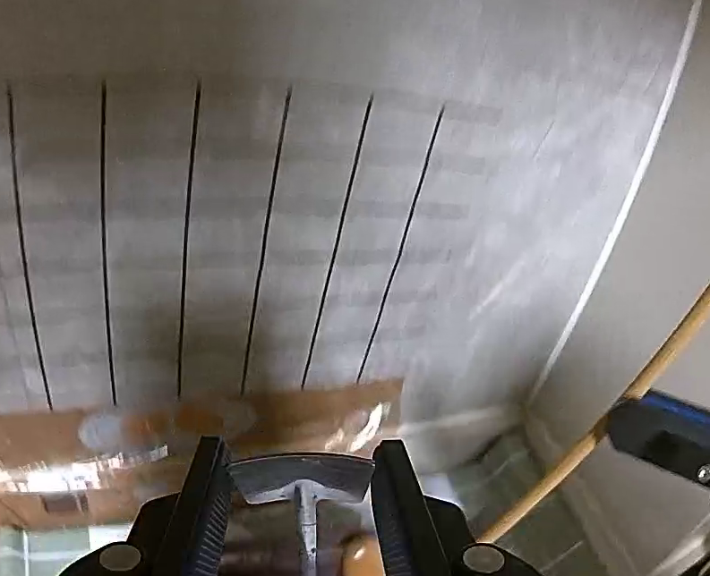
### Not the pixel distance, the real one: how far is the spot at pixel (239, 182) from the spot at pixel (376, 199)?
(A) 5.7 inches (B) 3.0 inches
(B)

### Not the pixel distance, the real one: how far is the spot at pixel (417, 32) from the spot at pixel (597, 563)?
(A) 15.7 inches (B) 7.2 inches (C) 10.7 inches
(A)

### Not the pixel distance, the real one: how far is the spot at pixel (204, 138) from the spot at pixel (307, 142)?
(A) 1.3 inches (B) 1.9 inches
(B)

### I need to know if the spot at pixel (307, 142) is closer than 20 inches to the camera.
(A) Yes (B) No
(A)

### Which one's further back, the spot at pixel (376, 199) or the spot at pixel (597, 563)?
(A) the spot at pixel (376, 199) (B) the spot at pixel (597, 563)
(B)

